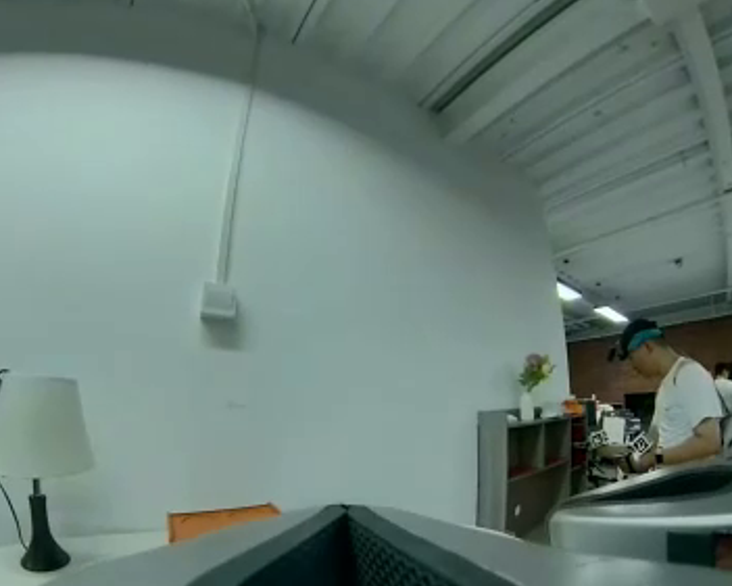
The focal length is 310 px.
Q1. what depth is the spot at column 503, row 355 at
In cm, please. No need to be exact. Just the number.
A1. 140

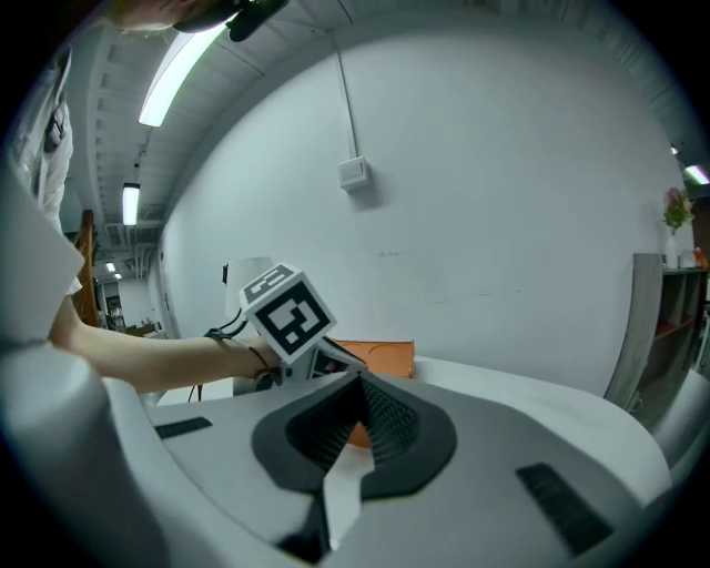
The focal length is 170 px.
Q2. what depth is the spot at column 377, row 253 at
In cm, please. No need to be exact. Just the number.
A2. 50

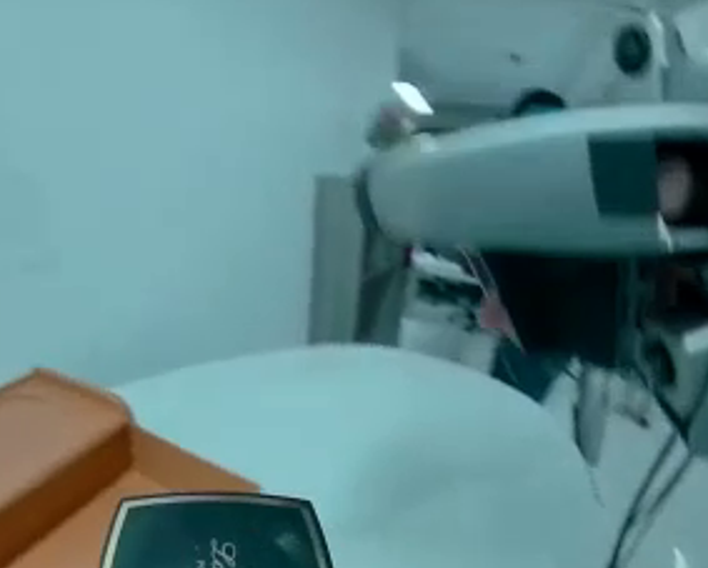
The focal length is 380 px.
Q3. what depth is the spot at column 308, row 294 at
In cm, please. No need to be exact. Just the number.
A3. 113

